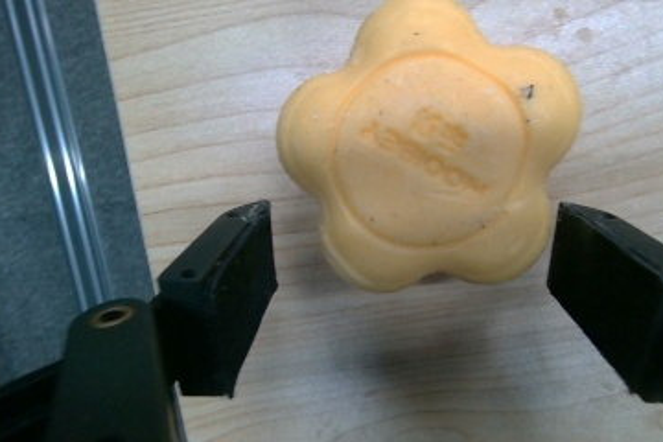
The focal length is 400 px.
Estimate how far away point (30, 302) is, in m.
0.895
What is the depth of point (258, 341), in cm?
12.5
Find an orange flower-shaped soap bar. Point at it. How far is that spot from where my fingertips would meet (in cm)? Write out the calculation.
Where the fingertips would meet: pixel (407, 228), depth ≈ 11.2 cm
Orange flower-shaped soap bar: pixel (428, 133), depth ≈ 7.8 cm
Ahead = object depth - fingertip depth = 7.8 - 11.2 = -3.4 cm
Right of the fingertips ≈ 0.1 cm
Down from the fingertips ≈ -1.9 cm
Straight-line distance = √(ahead² + right² + down²) = √((-3.4)² + 0.1² + (-1.9)²) = 3.9 cm
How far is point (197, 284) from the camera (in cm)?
6.4
